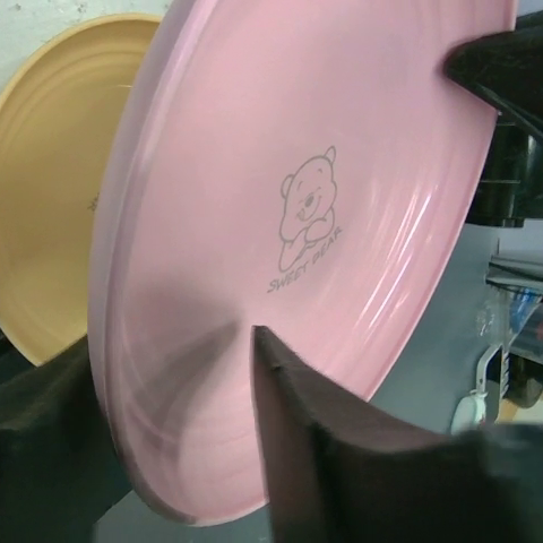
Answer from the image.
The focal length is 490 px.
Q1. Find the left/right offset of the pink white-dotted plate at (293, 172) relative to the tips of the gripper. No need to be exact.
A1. Probably 0.03 m right.

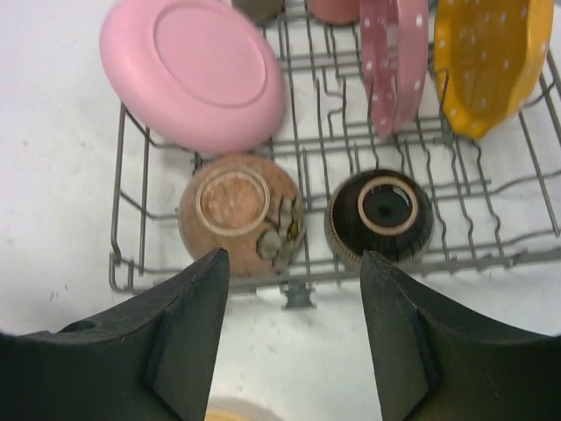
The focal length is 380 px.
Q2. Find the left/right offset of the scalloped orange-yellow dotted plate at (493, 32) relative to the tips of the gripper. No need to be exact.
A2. Probably 0.18 m right.

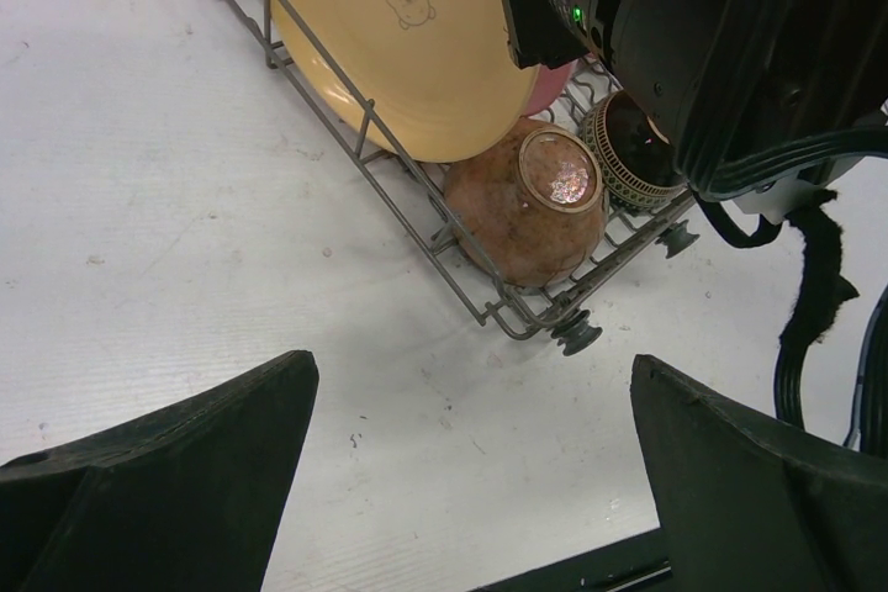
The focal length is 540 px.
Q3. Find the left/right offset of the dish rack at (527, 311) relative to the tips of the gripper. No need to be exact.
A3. Probably 0.03 m right.

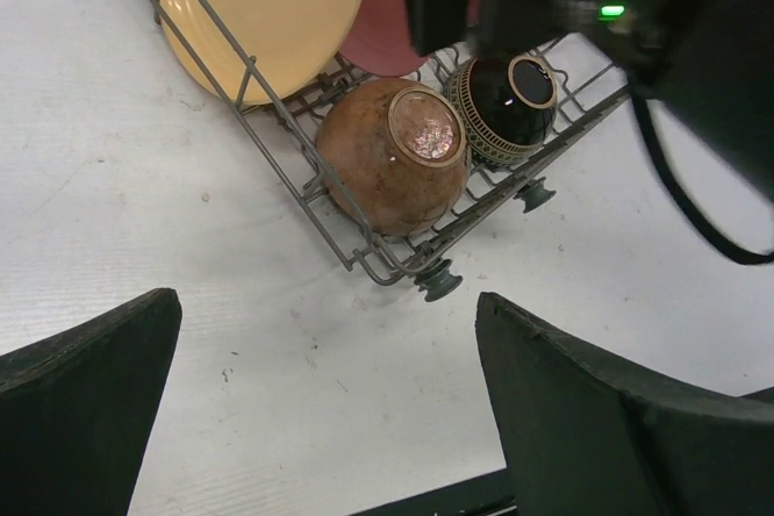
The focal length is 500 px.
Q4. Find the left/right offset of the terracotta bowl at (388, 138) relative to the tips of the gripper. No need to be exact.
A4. Probably 0.03 m right.

